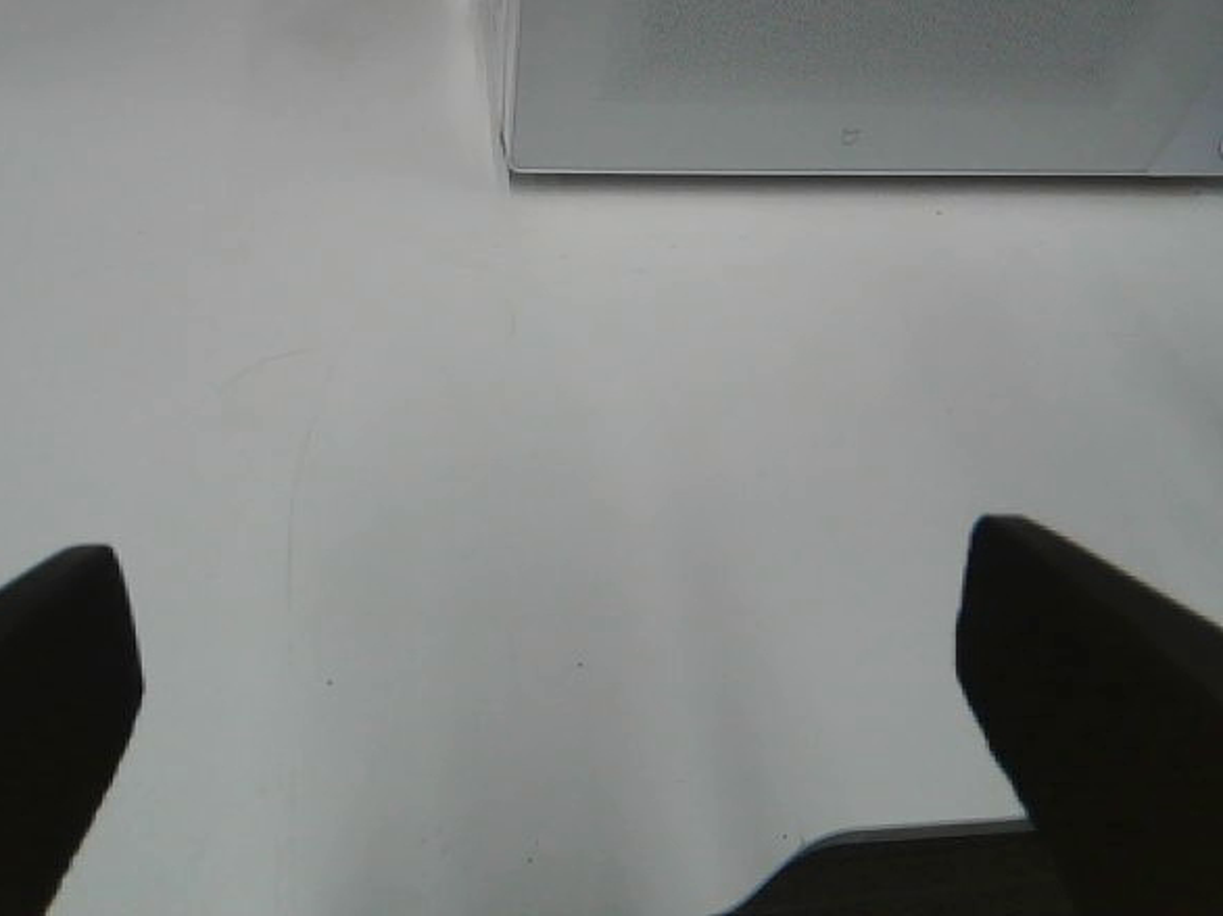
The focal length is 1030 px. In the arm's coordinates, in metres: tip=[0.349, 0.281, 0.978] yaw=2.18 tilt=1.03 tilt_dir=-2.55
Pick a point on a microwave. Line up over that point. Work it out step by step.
Microwave: pixel (696, 44)
Spot straight below the gripper: below the image
Gap right in the image ≈ 0.076 m
Gap up in the image ≈ 0.360 m
Image right, in the arm's axes = (cos(yaw), sin(yaw)) = (cos(2.18), sin(2.18)) = (-0.572, 0.820)
Image up, in the arm's axes = (-sin(yaw), cos(yaw)) = (-0.820, -0.572)
Move = gap right × image right + gap up × image up = 0.076 × (-0.572, 0.820) + 0.360 × (-0.820, -0.572) = (-0.339, -0.144) m
Target = tip + move = (0.349, 0.281) + (-0.339, -0.144) = (0.010, 0.137) m
Distance to move = √((-0.339)² + (-0.144)²) = 0.368 m
Lined up before the move (within 0.02 m)? 0.368 ≥ 0.02, so no
